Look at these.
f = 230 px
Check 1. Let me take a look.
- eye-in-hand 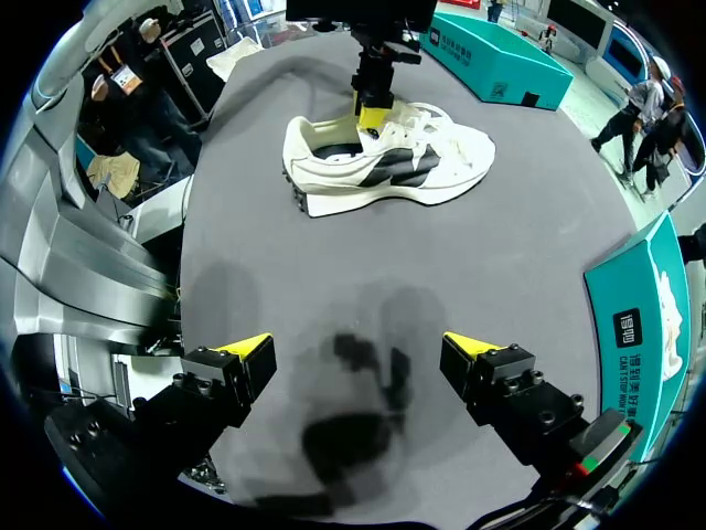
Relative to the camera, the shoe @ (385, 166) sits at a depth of 23.6 cm.
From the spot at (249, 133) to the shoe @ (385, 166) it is 31.5 cm.
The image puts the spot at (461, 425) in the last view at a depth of 19.7 cm.
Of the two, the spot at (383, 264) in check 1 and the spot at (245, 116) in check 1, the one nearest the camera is the spot at (383, 264) in check 1.
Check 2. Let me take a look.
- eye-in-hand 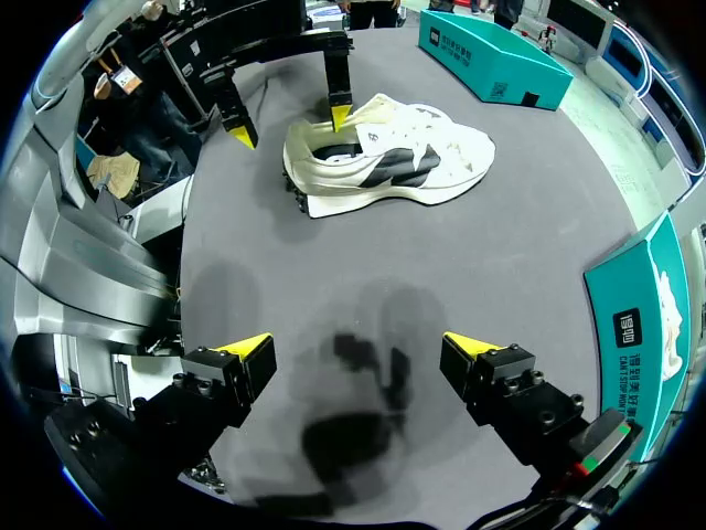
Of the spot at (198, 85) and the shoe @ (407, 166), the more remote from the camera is the spot at (198, 85).
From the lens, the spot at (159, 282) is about 47.8 cm away.
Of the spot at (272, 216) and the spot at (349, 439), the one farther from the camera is the spot at (272, 216).
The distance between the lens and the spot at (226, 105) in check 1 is 44.3 cm.
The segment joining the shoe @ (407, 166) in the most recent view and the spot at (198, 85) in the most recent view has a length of 187.8 cm.
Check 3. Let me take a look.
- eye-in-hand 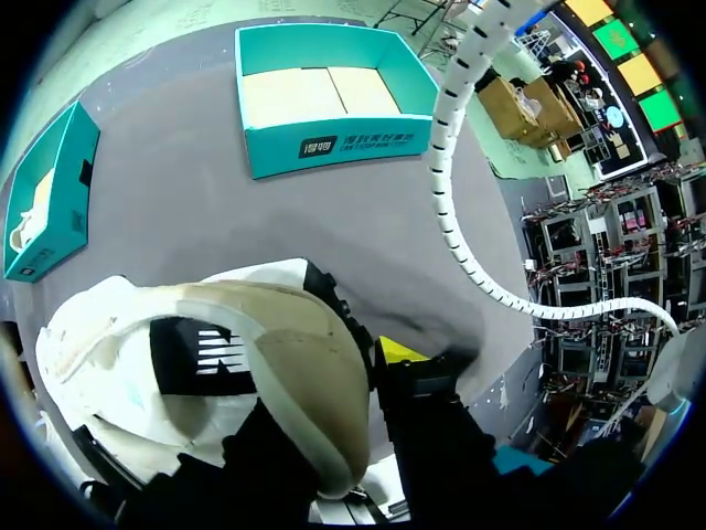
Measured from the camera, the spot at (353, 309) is 38.9 cm away.
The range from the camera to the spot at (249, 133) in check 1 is 38.0 cm.
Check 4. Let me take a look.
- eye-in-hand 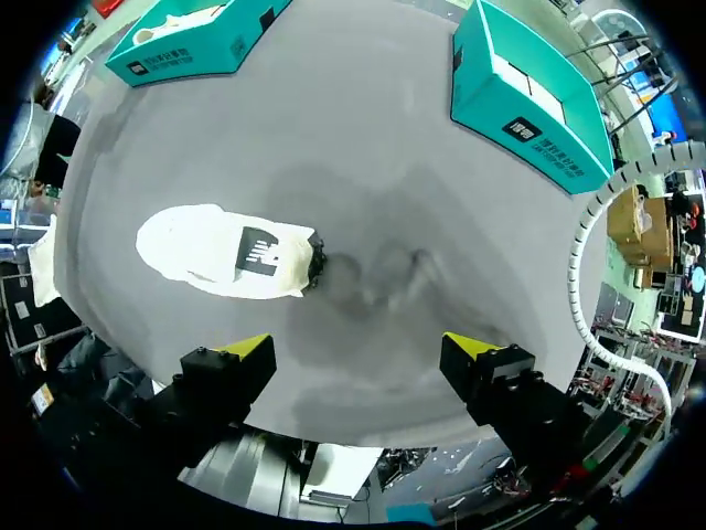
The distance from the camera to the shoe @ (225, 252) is 22.4 cm.
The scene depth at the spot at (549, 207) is 35.9 cm.
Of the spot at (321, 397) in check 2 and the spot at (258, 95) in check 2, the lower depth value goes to the spot at (321, 397) in check 2.
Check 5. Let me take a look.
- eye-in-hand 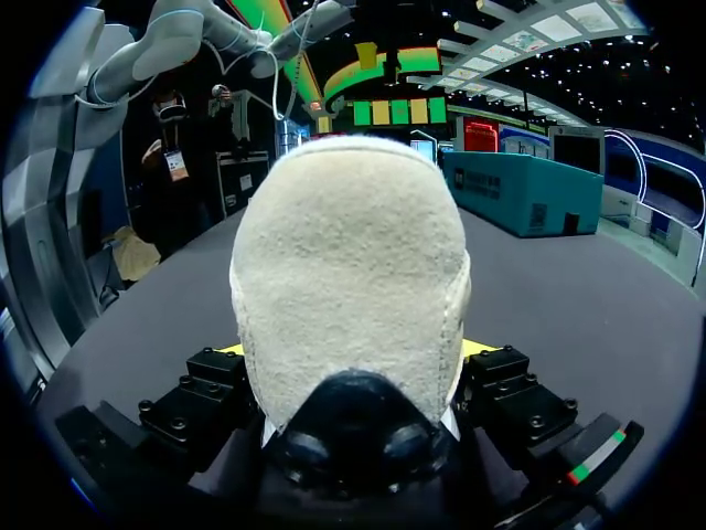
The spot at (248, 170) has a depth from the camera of 209.4 cm.
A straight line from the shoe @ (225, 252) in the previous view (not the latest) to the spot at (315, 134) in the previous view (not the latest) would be 21.1 cm long.
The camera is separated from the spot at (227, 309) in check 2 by 26.5 cm.
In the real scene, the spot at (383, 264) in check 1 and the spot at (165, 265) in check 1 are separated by 68.8 cm, point to point.
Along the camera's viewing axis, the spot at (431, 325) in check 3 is 43.5 cm out.
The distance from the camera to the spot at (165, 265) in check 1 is 54.9 cm.
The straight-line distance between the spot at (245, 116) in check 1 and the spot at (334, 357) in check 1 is 50.1 cm.
